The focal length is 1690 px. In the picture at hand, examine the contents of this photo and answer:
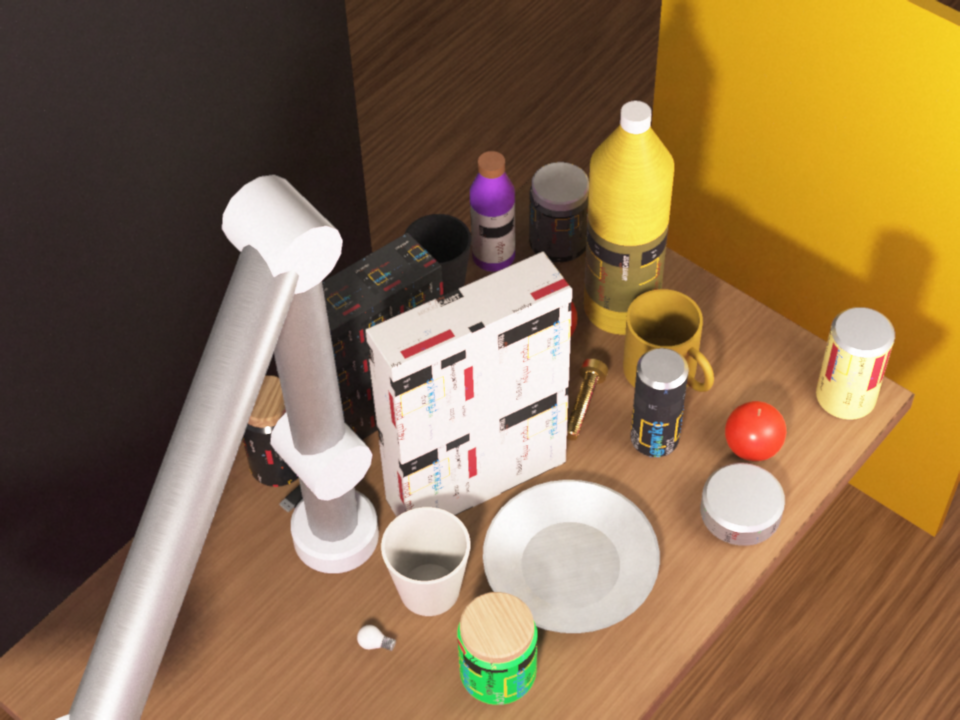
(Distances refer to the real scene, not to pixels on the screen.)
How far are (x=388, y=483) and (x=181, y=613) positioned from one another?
24.9 cm

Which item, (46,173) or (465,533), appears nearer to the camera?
(465,533)

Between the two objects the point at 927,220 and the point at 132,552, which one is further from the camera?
the point at 927,220

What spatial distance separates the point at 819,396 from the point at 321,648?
609mm

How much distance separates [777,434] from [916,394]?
590mm

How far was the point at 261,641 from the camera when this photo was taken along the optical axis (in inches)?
67.04

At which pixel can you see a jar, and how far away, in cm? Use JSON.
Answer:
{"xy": [497, 648], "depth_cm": 158.0}

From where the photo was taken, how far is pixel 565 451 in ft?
5.928

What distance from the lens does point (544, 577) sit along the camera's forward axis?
173.6 cm

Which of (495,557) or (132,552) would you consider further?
(495,557)

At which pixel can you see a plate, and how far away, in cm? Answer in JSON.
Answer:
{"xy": [572, 555], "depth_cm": 175.1}

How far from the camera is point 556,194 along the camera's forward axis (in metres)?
1.918

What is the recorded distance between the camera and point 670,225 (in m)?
2.430

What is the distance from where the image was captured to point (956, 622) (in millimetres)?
2403

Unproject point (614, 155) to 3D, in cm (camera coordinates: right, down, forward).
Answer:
(13.8, -21.0, 173.4)

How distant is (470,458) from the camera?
1718 millimetres

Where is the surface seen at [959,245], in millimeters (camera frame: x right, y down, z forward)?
(585, -140, 2058)

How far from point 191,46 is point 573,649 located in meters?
0.827

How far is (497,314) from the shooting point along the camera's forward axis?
1570mm
